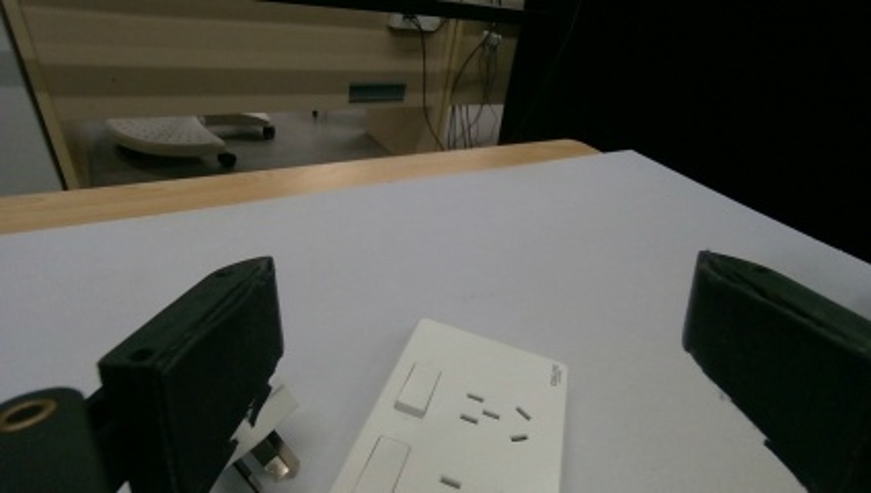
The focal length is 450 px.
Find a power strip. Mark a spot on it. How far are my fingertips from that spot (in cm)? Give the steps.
Where the fingertips would meet: at (473, 276), depth: about 11.4 cm
Power strip: at (461, 434), depth: about 19.3 cm
Ahead = object depth - fingertip depth = 19.3 - 11.4 = 7.9 cm
Right of the fingertips: about 0.1 cm
Down from the fingertips: about 7.4 cm
Total distance = sqrt(ahead^2 + right^2 + down^2) = sqrt(7.9^2 + 0.1^2 + 7.4^2) = 10.8 cm
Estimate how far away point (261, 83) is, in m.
1.30
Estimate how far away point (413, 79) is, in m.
1.53
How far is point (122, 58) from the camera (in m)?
1.10
